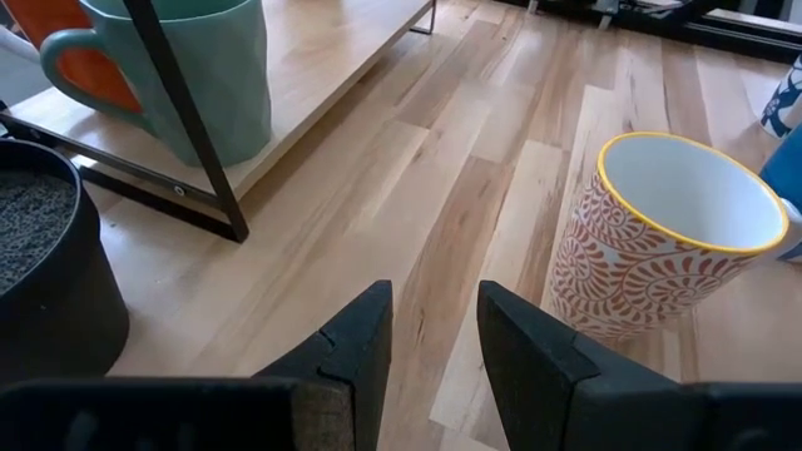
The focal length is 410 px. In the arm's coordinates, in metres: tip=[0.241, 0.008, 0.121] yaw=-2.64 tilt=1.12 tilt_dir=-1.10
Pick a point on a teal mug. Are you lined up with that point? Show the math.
Teal mug: at (216, 31)
Going straight down, the gripper lands at: (404, 450)
Error right in the image ≈ -0.108 m
Error up in the image ≈ 0.155 m
Image right, in the arm's axes = (cos(yaw), sin(yaw)) = (cos(-2.64), sin(-2.64)) = (-0.877, -0.481)
Image up, in the arm's axes = (-sin(yaw), cos(yaw)) = (0.481, -0.877)
Move = error right · image right + error up · image up = -0.108 · (-0.877, -0.481) + 0.155 · (0.481, -0.877) = (0.169, -0.084) m
Target = tip + move = (0.241, 0.008) + (0.169, -0.084) = (0.410, -0.076) m
Distance to move = √(0.169² + (-0.084)²) = 0.189 m
Lined up (within 0.02 m)? 0.189 ≥ 0.02, so no
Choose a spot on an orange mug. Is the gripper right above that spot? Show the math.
Orange mug: at (102, 83)
Going straight down, the gripper lands at: (404, 450)
Error right in the image ≈ -0.206 m
Error up in the image ≈ 0.188 m
Image right, in the arm's axes = (cos(yaw), sin(yaw)) = (cos(-2.64), sin(-2.64)) = (-0.877, -0.481)
Image up, in the arm's axes = (-sin(yaw), cos(yaw)) = (0.481, -0.877)
Move = error right · image right + error up · image up = -0.206 · (-0.877, -0.481) + 0.188 · (0.481, -0.877) = (0.271, -0.066) m
Target = tip + move = (0.241, 0.008) + (0.271, -0.066) = (0.512, -0.058) m
Distance to move = √(0.271² + (-0.066)²) = 0.279 m
Lined up (within 0.02 m)? 0.279 ≥ 0.02, so no
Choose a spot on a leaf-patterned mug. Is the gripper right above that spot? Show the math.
Leaf-patterned mug: at (681, 218)
Going straight down, the gripper lands at: (404, 450)
Error right in the image ≈ 0.155 m
Error up in the image ≈ 0.106 m
Image right, in the arm's axes = (cos(yaw), sin(yaw)) = (cos(-2.64), sin(-2.64)) = (-0.877, -0.481)
Image up, in the arm's axes = (-sin(yaw), cos(yaw)) = (0.481, -0.877)
Move = error right · image right + error up · image up = 0.155 · (-0.877, -0.481) + 0.106 · (0.481, -0.877) = (-0.085, -0.168) m
Target = tip + move = (0.241, 0.008) + (-0.085, -0.168) = (0.156, -0.160) m
Distance to move = √((-0.085)² + (-0.168)²) = 0.188 m
Lined up (within 0.02 m)? 0.188 ≥ 0.02, so no
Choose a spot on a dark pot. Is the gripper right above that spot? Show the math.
Dark pot: at (63, 306)
Going straight down, the gripper lands at: (404, 450)
Error right in the image ≈ -0.154 m
Error up in the image ≈ 0.034 m
Image right, in the arm's axes = (cos(yaw), sin(yaw)) = (cos(-2.64), sin(-2.64)) = (-0.877, -0.481)
Image up, in the arm's axes = (-sin(yaw), cos(yaw)) = (0.481, -0.877)
Move = error right · image right + error up · image up = -0.154 · (-0.877, -0.481) + 0.034 · (0.481, -0.877) = (0.151, 0.044) m
Target = tip + move = (0.241, 0.008) + (0.151, 0.044) = (0.392, 0.052) m
Distance to move = √(0.151² + 0.044²) = 0.157 m
Lined up (within 0.02 m)? 0.157 ≥ 0.02, so no
